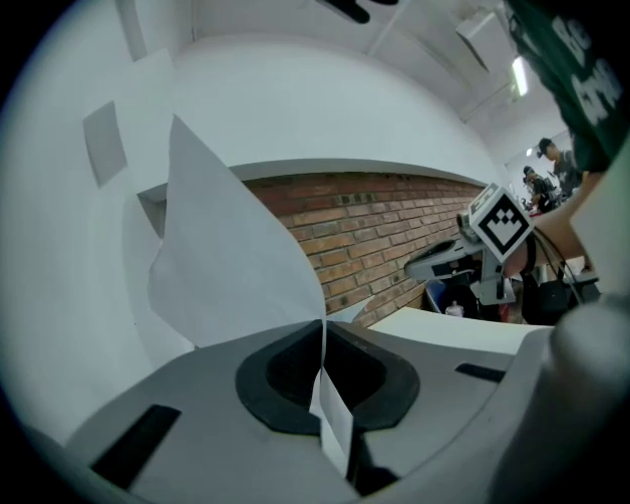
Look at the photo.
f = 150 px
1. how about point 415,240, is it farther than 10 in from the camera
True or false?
true
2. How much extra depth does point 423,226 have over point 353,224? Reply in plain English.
The depth of point 423,226 exceeds that of point 353,224 by 5.3 in.
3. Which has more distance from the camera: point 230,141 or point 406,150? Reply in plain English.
Out of point 406,150 and point 230,141, the one further from the camera is point 406,150.
